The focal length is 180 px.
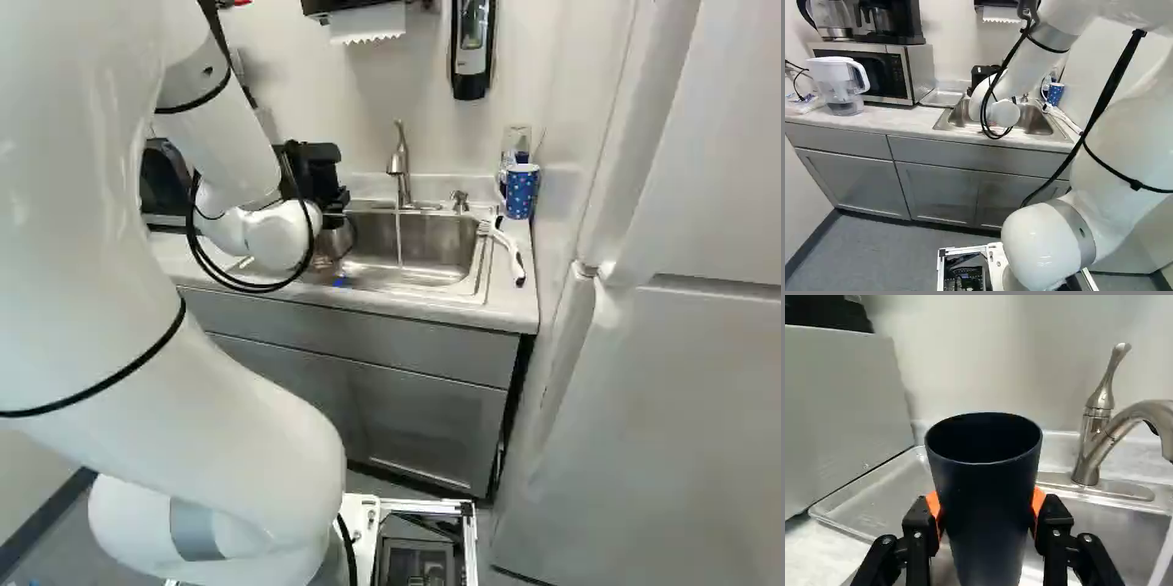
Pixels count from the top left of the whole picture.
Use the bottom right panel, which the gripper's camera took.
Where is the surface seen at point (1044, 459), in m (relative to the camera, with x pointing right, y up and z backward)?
(0.177, -0.051, -0.486)

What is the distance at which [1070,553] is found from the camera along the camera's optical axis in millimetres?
106

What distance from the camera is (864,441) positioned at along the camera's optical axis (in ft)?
1.416

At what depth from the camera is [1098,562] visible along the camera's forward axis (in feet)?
0.311

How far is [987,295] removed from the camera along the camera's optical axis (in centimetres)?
43.9

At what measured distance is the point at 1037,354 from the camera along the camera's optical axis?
1.440ft

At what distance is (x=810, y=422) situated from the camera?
1.085ft

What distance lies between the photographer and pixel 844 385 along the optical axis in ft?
1.255

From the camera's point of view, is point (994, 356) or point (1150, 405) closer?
point (1150, 405)

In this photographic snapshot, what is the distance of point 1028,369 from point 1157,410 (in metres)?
0.310

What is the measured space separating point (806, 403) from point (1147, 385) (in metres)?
0.653

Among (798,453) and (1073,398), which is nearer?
(798,453)

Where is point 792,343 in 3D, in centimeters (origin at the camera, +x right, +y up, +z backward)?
(-29.3, 15.2, -30.2)

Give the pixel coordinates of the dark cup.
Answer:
(983, 508)

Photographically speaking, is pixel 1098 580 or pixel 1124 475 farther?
pixel 1124 475

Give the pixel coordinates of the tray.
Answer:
[882,502]

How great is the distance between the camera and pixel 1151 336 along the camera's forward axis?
1.163 ft

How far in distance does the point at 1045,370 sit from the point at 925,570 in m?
0.457

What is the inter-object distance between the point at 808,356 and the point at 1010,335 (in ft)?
1.297
